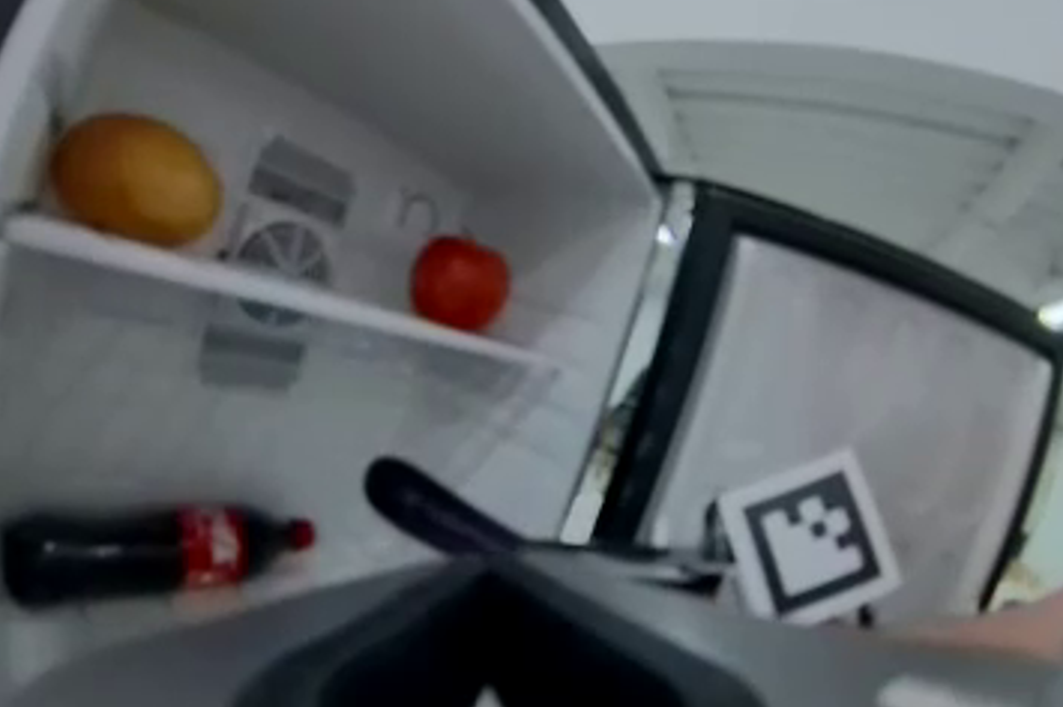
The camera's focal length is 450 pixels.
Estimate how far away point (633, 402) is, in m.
0.338
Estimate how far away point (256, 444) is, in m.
0.353
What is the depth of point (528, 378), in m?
0.390
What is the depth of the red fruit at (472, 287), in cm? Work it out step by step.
Real size ≈ 7.6 cm
Opposite edges: (413, 268), (507, 299)
Size in pixels = sqrt((507 - 413)^2 + (299 - 268)^2) = 99 px
Distance = focal length * real size / size in pixels = 450 * 7.6 / 99 = 34.5 cm
